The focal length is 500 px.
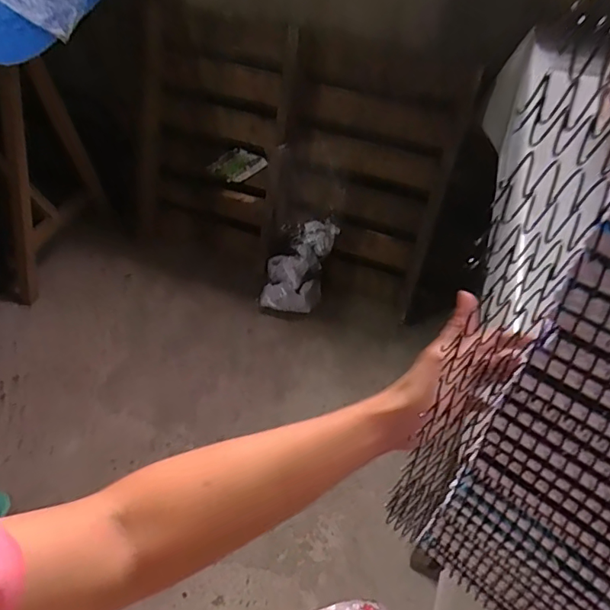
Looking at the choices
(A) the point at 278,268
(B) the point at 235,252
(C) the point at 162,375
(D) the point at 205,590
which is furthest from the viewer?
(B) the point at 235,252

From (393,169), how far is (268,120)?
39.2 centimetres

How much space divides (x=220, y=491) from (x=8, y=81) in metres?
1.152

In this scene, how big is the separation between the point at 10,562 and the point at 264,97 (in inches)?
53.42

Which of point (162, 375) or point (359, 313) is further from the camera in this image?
point (359, 313)

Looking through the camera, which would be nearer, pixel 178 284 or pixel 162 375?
pixel 162 375

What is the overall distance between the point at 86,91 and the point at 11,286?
60.9 centimetres

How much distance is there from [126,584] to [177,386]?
105.8 centimetres

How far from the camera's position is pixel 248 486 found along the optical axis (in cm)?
32.3

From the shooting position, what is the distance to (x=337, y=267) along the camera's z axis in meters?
1.561

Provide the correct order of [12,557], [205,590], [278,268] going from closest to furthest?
[12,557] < [205,590] < [278,268]

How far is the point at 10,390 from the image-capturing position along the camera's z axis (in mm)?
1305

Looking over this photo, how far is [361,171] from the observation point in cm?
140.4

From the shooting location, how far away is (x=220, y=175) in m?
1.603

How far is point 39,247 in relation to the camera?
5.031ft

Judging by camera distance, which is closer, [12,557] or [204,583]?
[12,557]

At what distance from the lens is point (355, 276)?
1547 millimetres

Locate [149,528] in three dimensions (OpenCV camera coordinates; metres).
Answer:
(-0.091, 0.132, 0.295)

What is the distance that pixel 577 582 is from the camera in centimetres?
23.9

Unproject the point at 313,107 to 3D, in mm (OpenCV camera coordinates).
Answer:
(23, -550, 1385)

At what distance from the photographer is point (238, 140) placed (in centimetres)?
152.6

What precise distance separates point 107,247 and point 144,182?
9.41 inches

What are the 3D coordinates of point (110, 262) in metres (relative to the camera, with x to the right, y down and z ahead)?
(-0.612, -0.134, 1.571)
